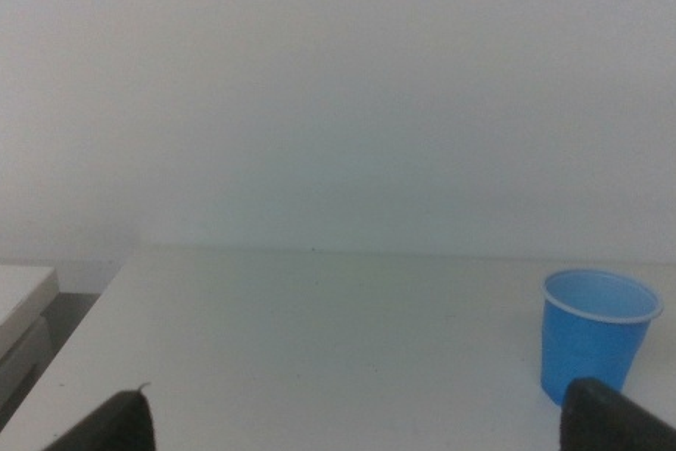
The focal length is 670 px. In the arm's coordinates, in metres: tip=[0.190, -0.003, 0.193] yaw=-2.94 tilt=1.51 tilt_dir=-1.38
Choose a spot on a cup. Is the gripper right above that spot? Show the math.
Cup: pixel (597, 335)
Going straight down, the gripper lands: below the image
Error right in the image ~ 0.160 m
Error up in the image ~ 0.244 m
Image right, in the arm's axes = (cos(yaw), sin(yaw)) = (cos(-2.94), sin(-2.94)) = (-0.980, -0.200)
Image up, in the arm's axes = (-sin(yaw), cos(yaw)) = (0.200, -0.980)
Move = error right * image right + error up * image up = 0.160 * (-0.980, -0.200) + 0.244 * (0.200, -0.980) = (-0.108, -0.271) m
Goal = tip + move = (0.190, -0.003) + (-0.108, -0.271) = (0.082, -0.274) m
Distance to move = sqrt((-0.108)**2 + (-0.271)**2) = 0.292 m
Lined up (within 0.02 m)? 0.292 >= 0.02, so no
